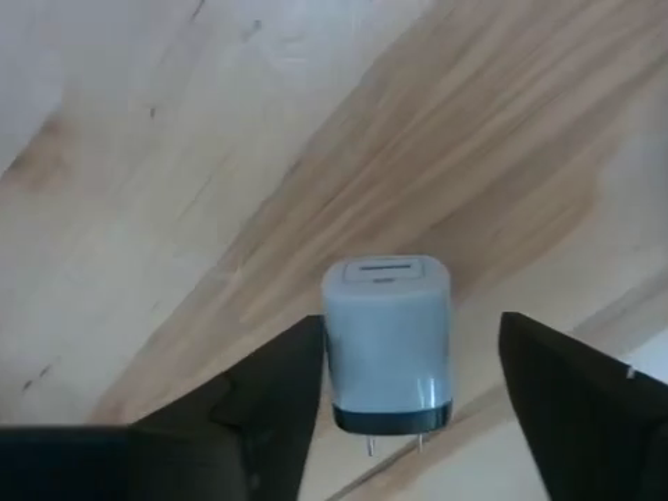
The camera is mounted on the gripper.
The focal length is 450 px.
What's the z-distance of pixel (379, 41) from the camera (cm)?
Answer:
Pixel (379, 41) sits about 10.7 centimetres away.
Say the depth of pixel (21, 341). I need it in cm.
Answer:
That's 15.1 centimetres.
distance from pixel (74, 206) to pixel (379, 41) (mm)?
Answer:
They're about 95 millimetres apart.
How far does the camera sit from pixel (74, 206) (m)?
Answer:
It's about 0.133 metres away.
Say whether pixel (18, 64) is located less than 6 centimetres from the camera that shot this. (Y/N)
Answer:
N
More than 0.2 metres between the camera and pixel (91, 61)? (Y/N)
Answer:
N
